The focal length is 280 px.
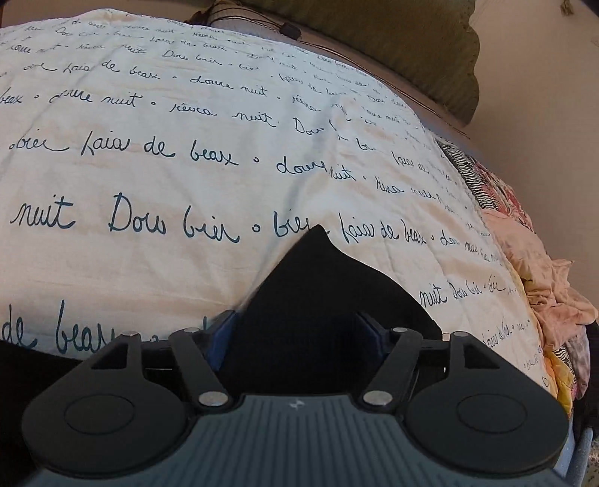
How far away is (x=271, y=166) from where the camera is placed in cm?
20.7

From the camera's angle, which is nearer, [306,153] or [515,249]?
[306,153]

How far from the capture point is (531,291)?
447 mm

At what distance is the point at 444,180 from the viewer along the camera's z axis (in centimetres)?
42.0

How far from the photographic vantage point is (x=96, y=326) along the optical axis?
0.324 ft

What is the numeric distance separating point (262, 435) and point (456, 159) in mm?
886

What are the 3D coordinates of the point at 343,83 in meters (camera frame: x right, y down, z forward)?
(0.084, -0.304, 0.434)

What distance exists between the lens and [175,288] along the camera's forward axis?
12.7 cm

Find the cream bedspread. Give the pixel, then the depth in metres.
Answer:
(187, 150), 0.177 metres

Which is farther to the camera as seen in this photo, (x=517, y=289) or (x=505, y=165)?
(x=505, y=165)

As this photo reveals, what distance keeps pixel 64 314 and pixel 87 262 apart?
2.9 cm

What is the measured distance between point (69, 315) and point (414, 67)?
5.604 feet

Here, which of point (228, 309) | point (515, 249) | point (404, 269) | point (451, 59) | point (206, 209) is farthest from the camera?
point (451, 59)

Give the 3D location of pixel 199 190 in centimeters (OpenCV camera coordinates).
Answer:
(-6.1, -3.8, 16.4)

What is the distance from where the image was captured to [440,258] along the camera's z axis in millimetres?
261

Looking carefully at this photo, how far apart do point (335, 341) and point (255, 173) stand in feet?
0.421

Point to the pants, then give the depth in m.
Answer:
[325,284], 0.150 m

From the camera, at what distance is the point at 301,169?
0.725 ft

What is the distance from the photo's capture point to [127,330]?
10.6cm
